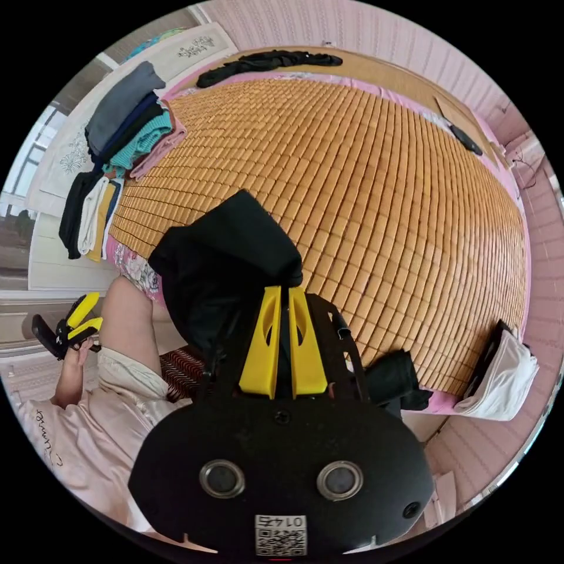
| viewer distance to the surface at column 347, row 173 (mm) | 264 |
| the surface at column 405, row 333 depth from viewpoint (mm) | 232 |
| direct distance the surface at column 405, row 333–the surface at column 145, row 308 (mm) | 640 |
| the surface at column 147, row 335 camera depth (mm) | 353 |
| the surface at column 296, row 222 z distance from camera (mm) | 270 |
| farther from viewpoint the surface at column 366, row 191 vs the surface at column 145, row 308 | surface at column 145, row 308 |
